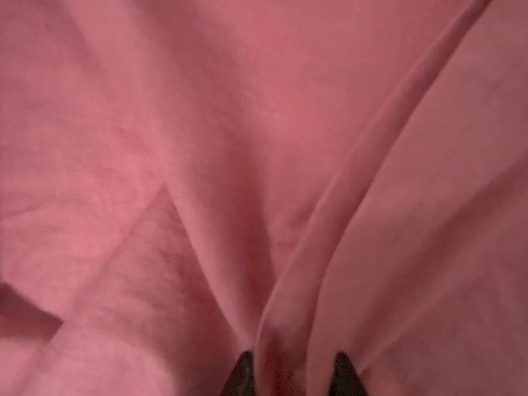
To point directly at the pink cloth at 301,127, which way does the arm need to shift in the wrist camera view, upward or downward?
The answer is up.
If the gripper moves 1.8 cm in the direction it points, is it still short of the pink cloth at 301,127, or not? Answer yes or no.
yes
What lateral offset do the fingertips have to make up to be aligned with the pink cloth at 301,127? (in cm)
Should be 0.3 cm to the right.
